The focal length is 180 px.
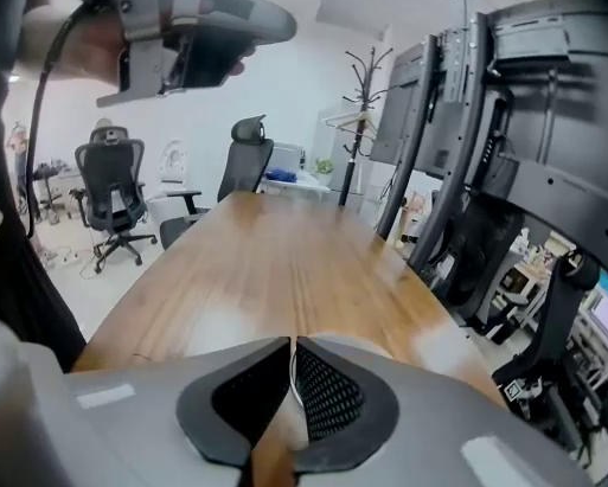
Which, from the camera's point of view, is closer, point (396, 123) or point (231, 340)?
point (231, 340)

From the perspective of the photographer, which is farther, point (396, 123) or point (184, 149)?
point (184, 149)

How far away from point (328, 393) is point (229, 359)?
51 mm

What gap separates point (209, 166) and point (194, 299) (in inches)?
84.95

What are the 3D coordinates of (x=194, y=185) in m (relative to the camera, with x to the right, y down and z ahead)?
(-1.325, -0.727, 1.928)

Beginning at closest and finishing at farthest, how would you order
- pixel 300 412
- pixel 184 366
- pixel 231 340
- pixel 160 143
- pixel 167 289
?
1. pixel 184 366
2. pixel 300 412
3. pixel 231 340
4. pixel 167 289
5. pixel 160 143

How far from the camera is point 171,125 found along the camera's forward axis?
61.44 inches

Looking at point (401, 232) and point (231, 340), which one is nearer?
point (231, 340)

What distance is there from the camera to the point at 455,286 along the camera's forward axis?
72.9 cm

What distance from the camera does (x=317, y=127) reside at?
5.999 ft

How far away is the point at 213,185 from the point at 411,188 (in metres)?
2.142

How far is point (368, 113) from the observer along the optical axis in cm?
89.8

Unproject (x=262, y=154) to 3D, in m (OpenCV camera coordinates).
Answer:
(-0.219, -0.480, 0.893)

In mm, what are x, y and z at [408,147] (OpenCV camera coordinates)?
(329, -305, 486)

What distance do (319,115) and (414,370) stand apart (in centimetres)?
227.9

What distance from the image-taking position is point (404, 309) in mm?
283

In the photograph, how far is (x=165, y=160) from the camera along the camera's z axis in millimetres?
1643

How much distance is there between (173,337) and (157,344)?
21 millimetres

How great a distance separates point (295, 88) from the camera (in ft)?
5.478

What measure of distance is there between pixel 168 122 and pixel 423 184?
2966 millimetres

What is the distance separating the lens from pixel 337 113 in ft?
4.476

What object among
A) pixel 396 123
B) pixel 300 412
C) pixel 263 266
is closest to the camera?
pixel 300 412

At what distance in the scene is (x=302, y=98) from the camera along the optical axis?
68.19 inches
